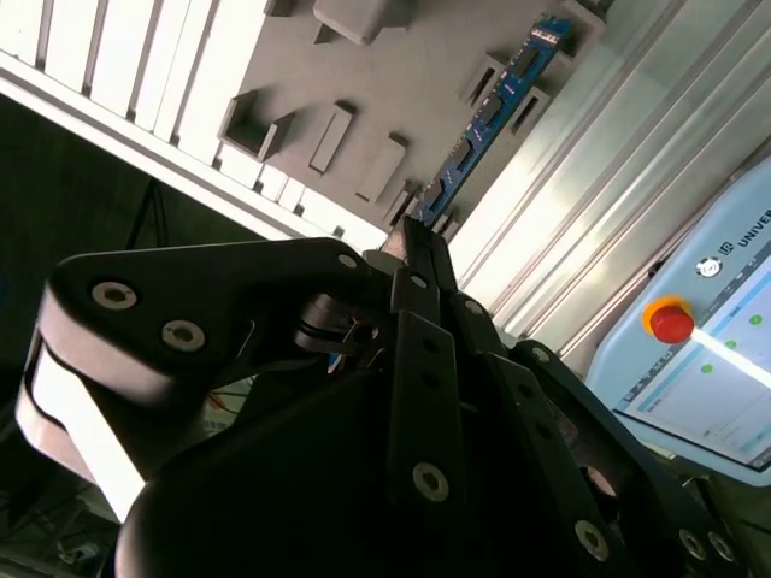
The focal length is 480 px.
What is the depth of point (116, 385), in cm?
6.8
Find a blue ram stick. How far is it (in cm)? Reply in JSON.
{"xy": [525, 66], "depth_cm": 15.8}
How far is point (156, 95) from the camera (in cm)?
38.4
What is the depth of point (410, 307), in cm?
10.7
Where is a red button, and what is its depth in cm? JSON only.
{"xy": [672, 325], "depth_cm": 36.0}
